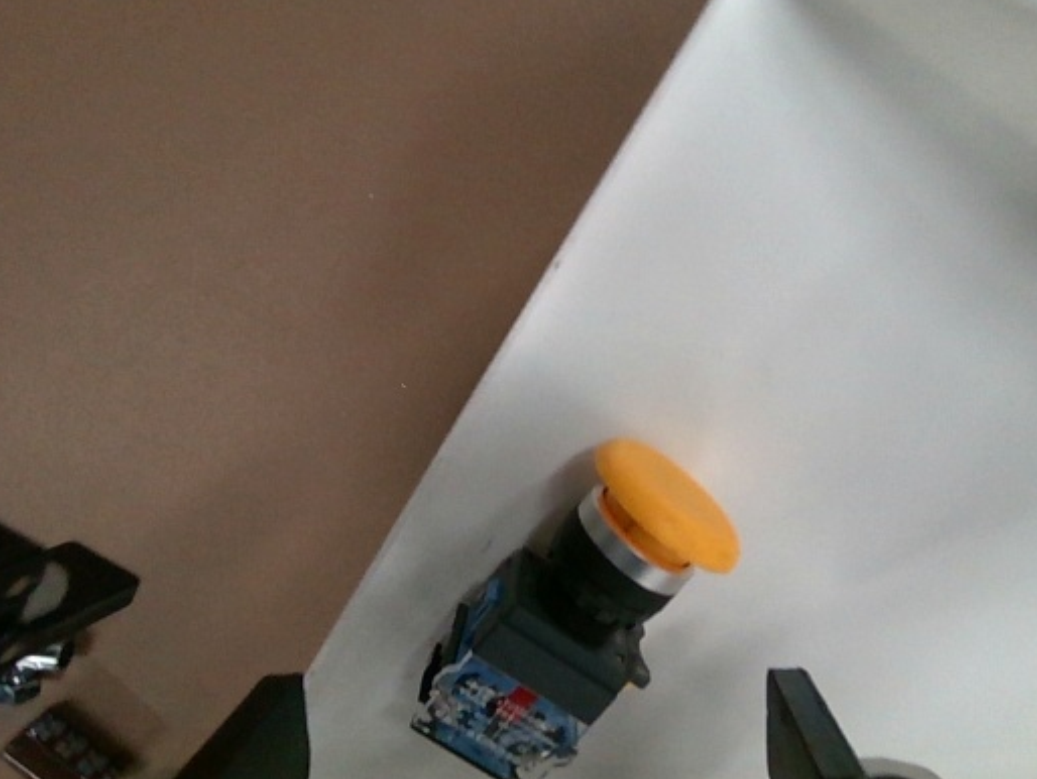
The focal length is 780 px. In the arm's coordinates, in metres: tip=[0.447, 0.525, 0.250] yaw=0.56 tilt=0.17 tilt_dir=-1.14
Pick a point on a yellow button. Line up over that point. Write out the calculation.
Yellow button: at (614, 610)
Going straight down, the gripper lands at: (545, 623)
Offset right in the image ≈ 0.016 m
Offset up in the image ≈ 0.001 m
Image right, in the arm's axes = (cos(yaw), sin(yaw)) = (cos(0.56), sin(0.56)) = (0.847, 0.531)
Image up, in the arm's axes = (-sin(yaw), cos(yaw)) = (-0.531, 0.847)
Move = offset right × image right + offset up × image up = 0.016 × (0.847, 0.531) + 0.001 × (-0.531, 0.847) = (0.013, 0.009) m
New position = tip + move = (0.447, 0.525) + (0.013, 0.009) = (0.460, 0.534) m
Length of the move = √(0.013² + 0.009²) = 0.016 m
Lined up to begin with (within 0.02 m)? 0.016 < 0.02, so yes
